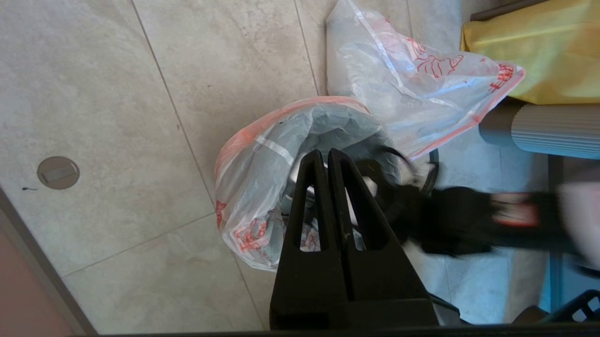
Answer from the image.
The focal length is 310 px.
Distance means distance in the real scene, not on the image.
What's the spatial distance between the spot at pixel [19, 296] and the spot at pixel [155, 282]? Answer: Measured in 3D, the distance from the spot at pixel [19, 296] to the spot at pixel [155, 282] is 223 millimeters.
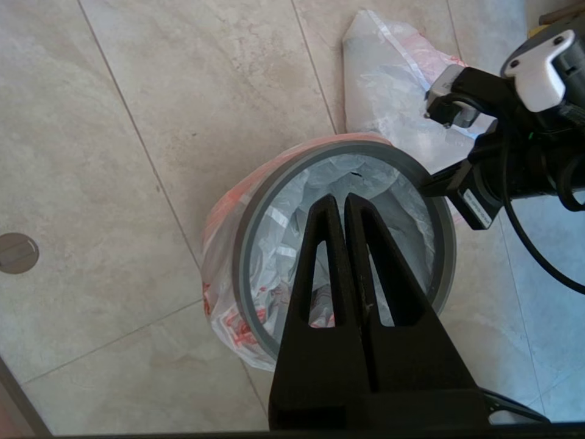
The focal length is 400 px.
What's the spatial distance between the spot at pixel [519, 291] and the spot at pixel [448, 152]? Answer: Measured in 3D, the distance from the spot at pixel [519, 291] to the spot at pixel [448, 152] is 477 millimeters.
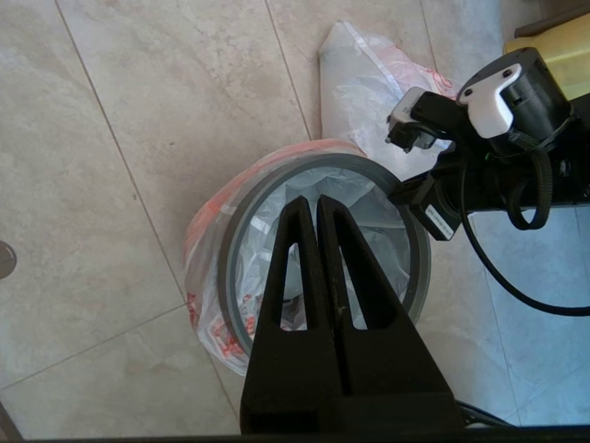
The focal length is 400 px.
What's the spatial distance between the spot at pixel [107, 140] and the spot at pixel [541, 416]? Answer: Measured in 3D, the distance from the spot at pixel [107, 140] to the spot at pixel [541, 416] is 1192 millimeters.
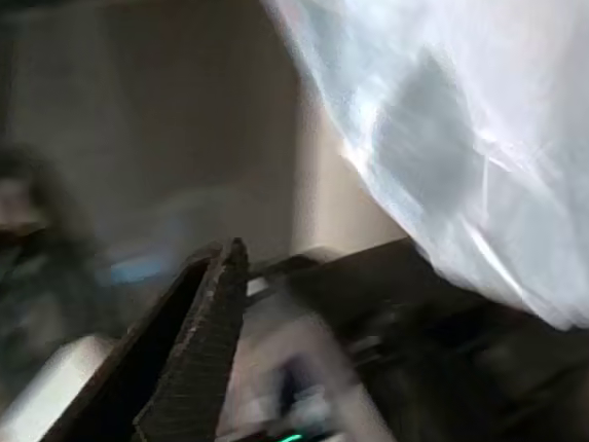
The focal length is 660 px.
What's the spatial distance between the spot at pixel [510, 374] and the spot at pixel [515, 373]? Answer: Measured in 3D, the distance from the spot at pixel [510, 374] to the spot at pixel [515, 373] is 5 millimeters.
